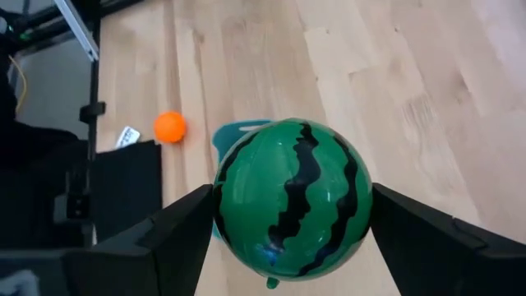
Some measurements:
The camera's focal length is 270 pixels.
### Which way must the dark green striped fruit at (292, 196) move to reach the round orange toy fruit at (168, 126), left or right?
Left

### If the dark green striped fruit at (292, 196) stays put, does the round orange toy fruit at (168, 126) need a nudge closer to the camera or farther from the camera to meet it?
Closer

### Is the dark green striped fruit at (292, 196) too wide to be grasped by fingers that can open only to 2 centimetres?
Yes

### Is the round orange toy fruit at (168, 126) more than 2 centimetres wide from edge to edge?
Yes

